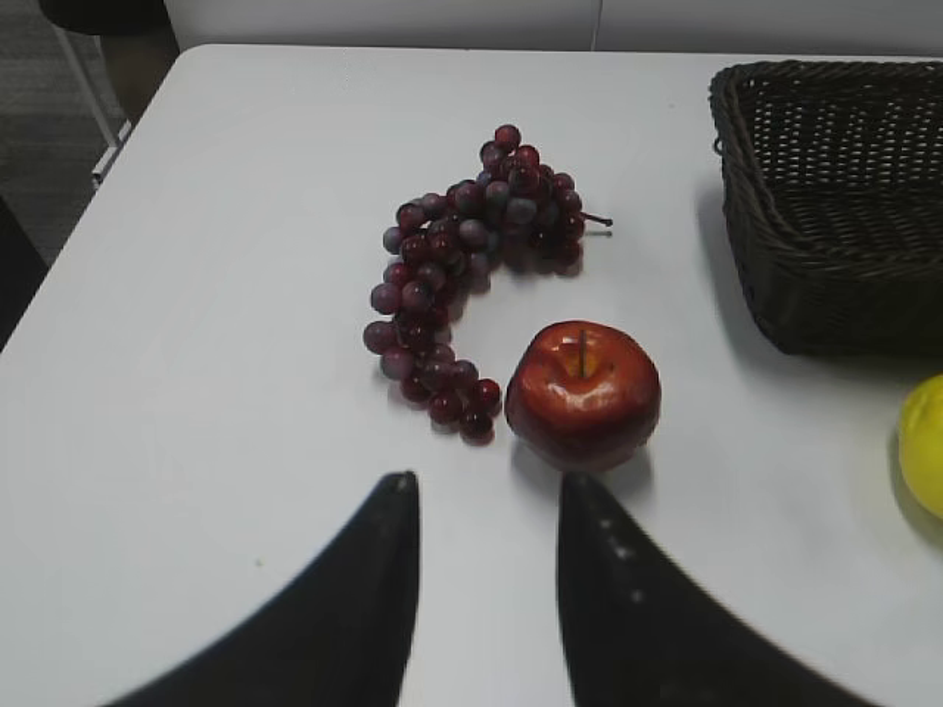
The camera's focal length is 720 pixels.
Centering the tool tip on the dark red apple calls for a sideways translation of 2 inches right.
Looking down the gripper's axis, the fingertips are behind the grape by 14 inches.
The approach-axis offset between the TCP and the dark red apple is 8 inches.
